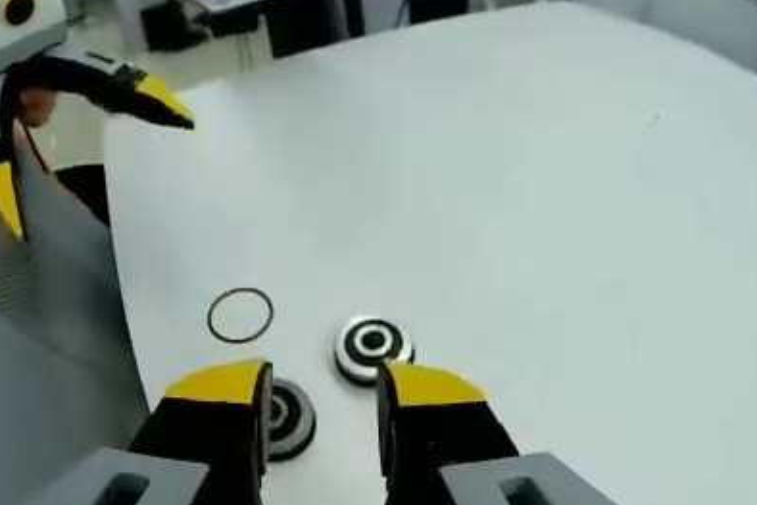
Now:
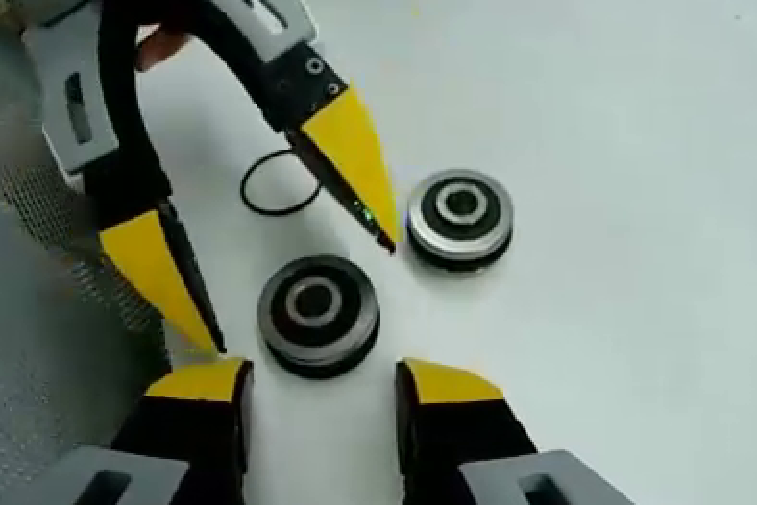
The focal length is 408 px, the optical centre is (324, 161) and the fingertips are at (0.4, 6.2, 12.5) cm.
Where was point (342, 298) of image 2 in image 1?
[288, 409]
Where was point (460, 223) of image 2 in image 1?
[372, 355]
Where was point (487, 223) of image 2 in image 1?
[392, 354]
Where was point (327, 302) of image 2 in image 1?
[277, 411]
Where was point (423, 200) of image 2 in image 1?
[346, 337]
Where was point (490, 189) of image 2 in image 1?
[398, 328]
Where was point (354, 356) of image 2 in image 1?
[297, 448]
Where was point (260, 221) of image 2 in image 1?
[224, 348]
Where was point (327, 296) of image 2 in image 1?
[277, 407]
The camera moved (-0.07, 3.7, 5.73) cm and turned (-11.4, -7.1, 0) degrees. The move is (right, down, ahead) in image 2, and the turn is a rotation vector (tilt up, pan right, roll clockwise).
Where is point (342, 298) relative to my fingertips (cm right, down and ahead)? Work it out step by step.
Same point in image 1: (288, 409)
Lens distortion: too large to triangulate
Depth ≈ 13.2 cm
Right of the camera ≈ 0.6 cm
Down from the camera ≈ 4.6 cm
Offset = (right, down, depth) − fingertips = (0.6, 4.6, 13.2) − (0.4, 6.2, 12.5) = (0.2, -1.6, 0.7) cm
Would the fingertips close on that exact spot? maybe
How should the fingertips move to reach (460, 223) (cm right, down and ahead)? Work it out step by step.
Same point in image 1: (372, 355)
Lens distortion: too large to triangulate
Depth ≈ 14.3 cm
Right of the camera ≈ 5.0 cm
Down from the camera ≈ 2.3 cm
Offset = (right, down, depth) − fingertips = (5.0, 2.3, 14.3) − (0.4, 6.2, 12.5) = (4.6, -3.9, 1.8) cm
Would the fingertips close on that exact spot? no
